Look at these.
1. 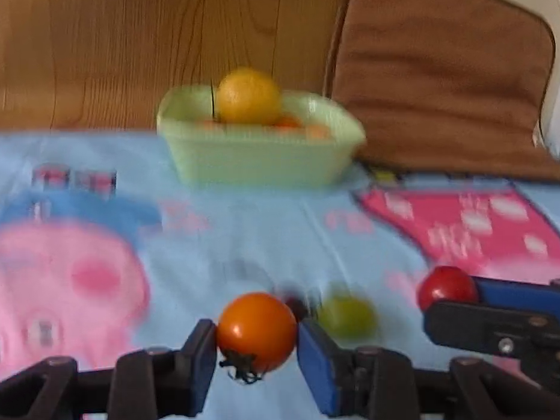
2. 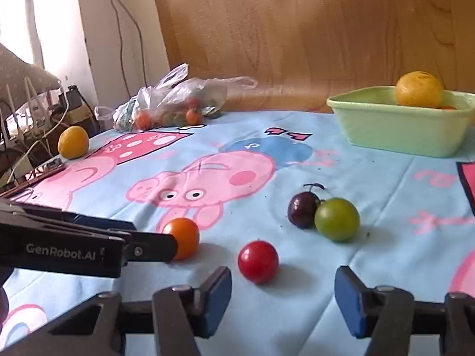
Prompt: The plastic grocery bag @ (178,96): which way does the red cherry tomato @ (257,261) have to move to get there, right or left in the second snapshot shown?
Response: left

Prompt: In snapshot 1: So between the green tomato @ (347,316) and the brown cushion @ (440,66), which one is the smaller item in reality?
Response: green tomato

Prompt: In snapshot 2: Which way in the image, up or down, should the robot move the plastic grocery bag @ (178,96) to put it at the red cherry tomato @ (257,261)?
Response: down

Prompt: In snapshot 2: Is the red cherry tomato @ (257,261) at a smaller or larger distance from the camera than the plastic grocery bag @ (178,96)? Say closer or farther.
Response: closer

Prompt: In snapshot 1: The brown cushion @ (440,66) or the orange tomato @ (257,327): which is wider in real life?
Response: brown cushion

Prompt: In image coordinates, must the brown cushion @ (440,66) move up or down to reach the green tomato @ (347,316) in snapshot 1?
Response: down

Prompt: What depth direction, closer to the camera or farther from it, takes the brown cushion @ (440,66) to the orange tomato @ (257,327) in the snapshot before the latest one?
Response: closer

